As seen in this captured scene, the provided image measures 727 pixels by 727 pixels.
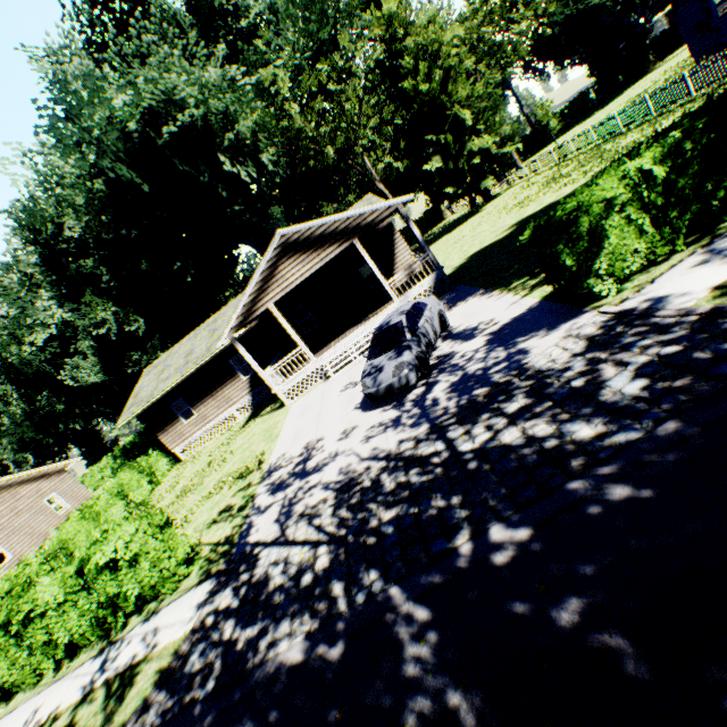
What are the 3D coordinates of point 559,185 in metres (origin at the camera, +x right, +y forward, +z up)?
(11.72, 21.73, 10.63)

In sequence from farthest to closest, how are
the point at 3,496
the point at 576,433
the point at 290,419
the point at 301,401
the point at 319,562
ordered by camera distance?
the point at 3,496 → the point at 301,401 → the point at 290,419 → the point at 319,562 → the point at 576,433

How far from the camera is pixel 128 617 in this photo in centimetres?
962

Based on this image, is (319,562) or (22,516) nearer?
(319,562)

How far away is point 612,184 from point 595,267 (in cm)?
157

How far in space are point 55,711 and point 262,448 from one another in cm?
862

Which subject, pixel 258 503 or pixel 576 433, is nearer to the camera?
pixel 576 433

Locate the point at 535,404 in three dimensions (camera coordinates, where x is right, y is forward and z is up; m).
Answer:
(2.94, 6.20, -0.71)

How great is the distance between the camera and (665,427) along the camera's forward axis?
4.38 metres

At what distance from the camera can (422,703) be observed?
11.8 ft

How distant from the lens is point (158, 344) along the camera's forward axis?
118ft

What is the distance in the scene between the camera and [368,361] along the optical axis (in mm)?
11250

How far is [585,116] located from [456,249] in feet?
157

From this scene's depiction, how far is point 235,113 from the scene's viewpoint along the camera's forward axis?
27766mm

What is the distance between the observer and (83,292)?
34.0 metres

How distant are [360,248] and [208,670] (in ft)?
49.7

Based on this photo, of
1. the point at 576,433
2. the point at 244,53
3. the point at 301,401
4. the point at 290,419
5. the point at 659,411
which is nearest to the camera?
the point at 659,411

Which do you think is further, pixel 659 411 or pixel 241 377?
pixel 241 377

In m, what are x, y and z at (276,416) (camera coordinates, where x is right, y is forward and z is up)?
(-4.39, 18.34, -2.67)

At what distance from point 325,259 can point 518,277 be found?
27.9 ft

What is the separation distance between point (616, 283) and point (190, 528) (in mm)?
14184

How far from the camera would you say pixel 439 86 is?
33.6 m

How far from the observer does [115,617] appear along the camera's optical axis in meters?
9.43
